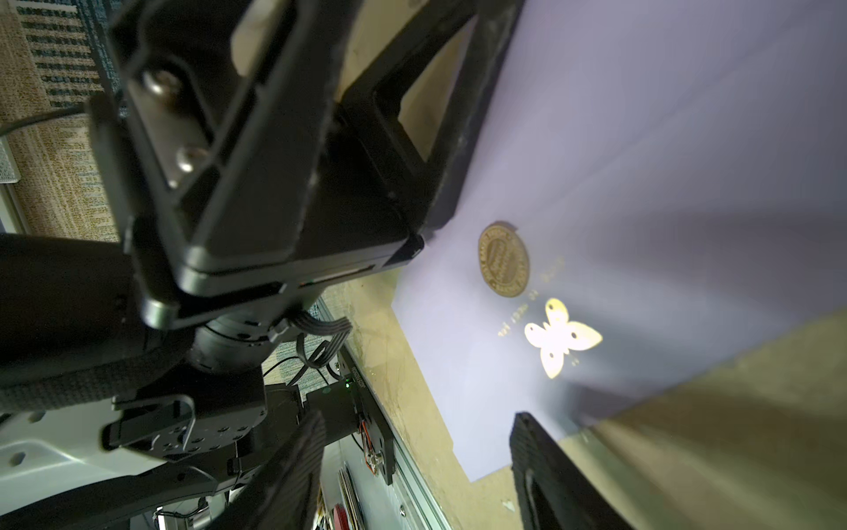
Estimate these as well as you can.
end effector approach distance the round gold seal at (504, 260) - 0.033 metres.
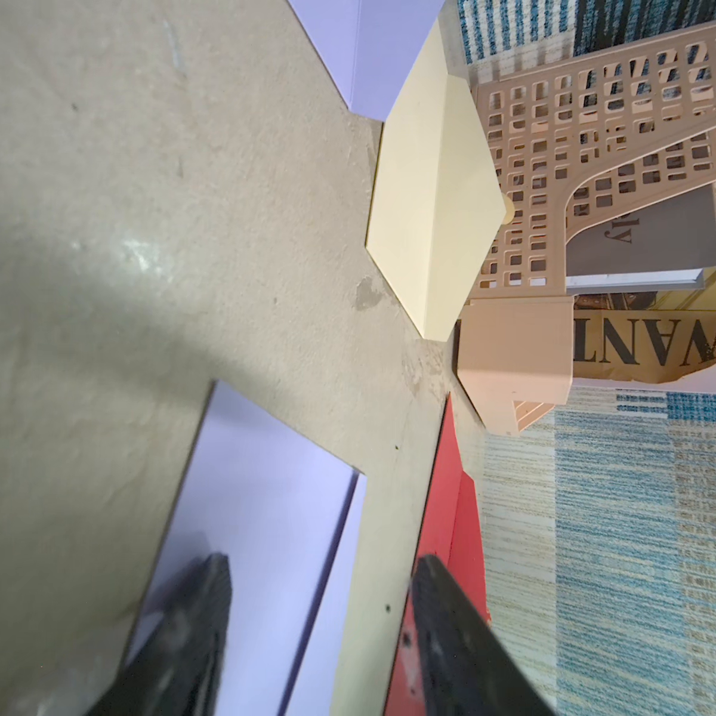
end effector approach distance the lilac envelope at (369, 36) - 0.140 metres.
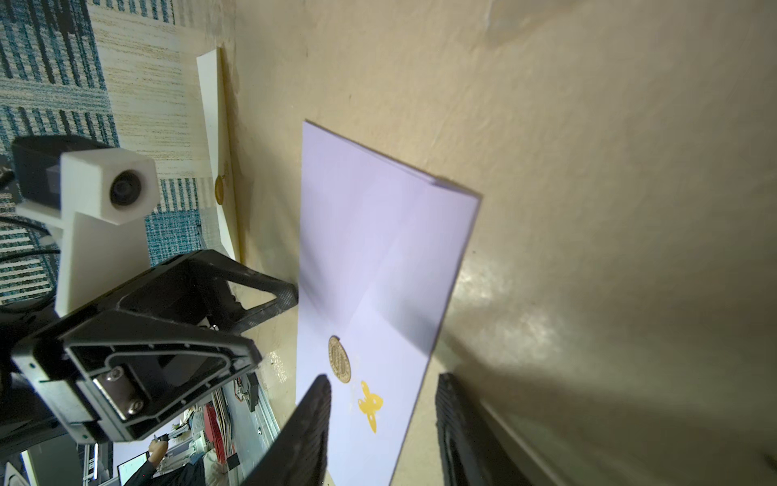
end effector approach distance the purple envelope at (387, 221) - 0.037 metres.
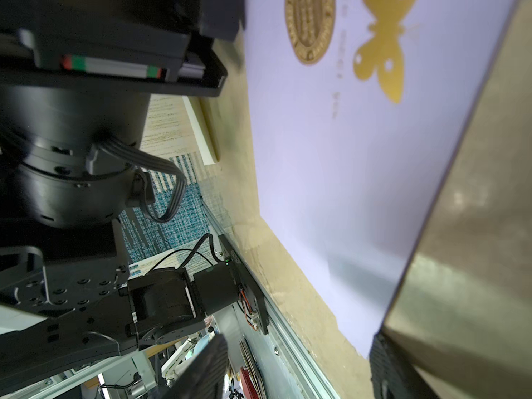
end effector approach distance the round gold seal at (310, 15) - 0.027 metres.
